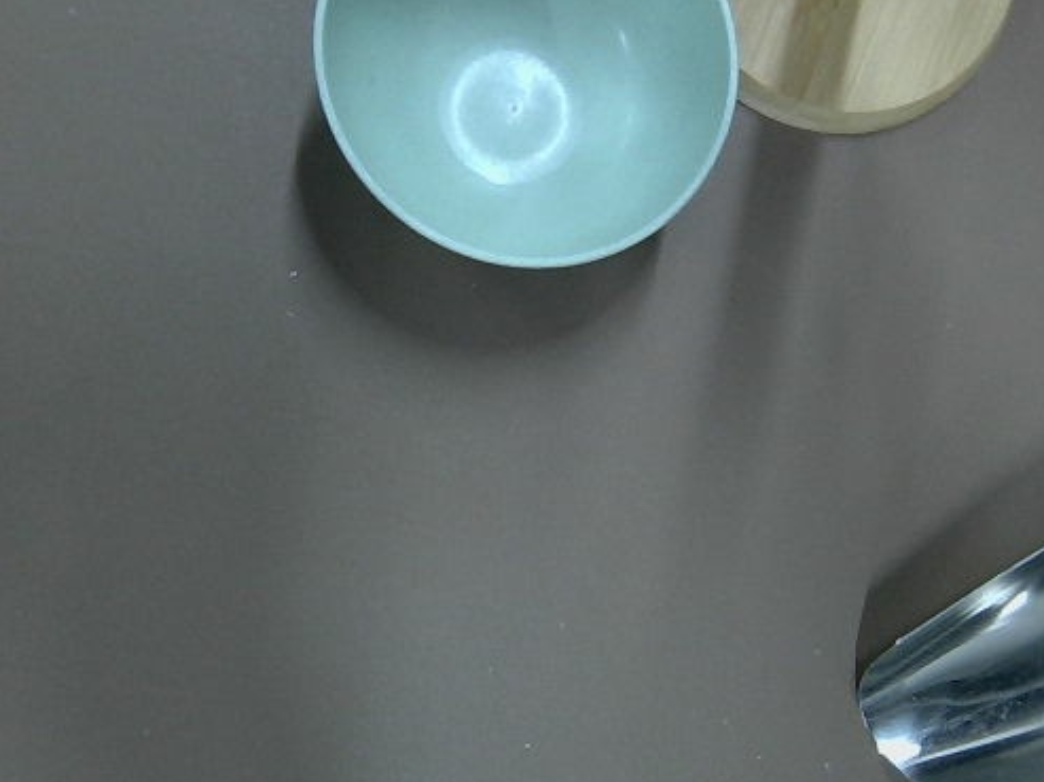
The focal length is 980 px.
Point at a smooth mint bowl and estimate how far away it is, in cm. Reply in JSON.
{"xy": [528, 54], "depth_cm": 36.0}
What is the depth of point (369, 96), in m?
0.33
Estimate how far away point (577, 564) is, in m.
0.36
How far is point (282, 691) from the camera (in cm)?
34.3
